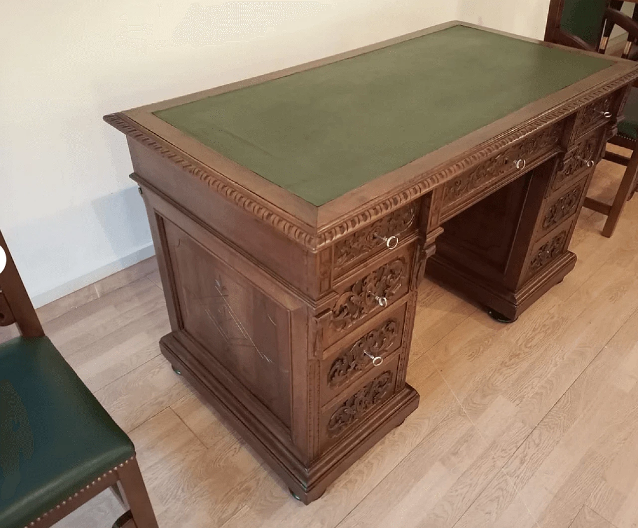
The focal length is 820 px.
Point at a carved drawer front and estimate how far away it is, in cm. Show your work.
Location: (499, 169)
Endpoints: (442, 205), (563, 126)
Span in the image = √((563 - 442)² + (205 - 126)²) = 145 px
Real span ≈ 40.4 cm
Distance = focal length · real span / span in the image = 820 · 40.4 / 145 = 228.5 cm
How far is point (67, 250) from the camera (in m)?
2.829
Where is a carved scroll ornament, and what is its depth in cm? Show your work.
Location: (369, 294)
Endpoints: (330, 325), (407, 263)
Span in the image = √((407 - 330)² + (325 - 263)²) = 99 px
Real span ≈ 24.9 cm
Distance = focal length · real span / span in the image = 820 · 24.9 / 99 = 206.2 cm
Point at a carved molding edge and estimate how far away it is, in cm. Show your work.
Location: (217, 182)
Endpoints: (106, 116), (316, 246)
Span in the image = √((316 - 106)² + (246 - 116)²) = 247 px
Real span ≈ 56.8 cm
Distance = focal length · real span / span in the image = 820 · 56.8 / 247 = 188.6 cm
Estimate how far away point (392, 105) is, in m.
2.242
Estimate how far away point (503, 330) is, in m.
2.938
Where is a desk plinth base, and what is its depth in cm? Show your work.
Location: (268, 440)
Endpoints: (161, 350), (362, 454)
Span in the image = √((362 - 161)² + (454 - 350)²) = 226 px
Real span ≈ 66.1 cm
Distance = focal length · real span / span in the image = 820 · 66.1 / 226 = 239.8 cm
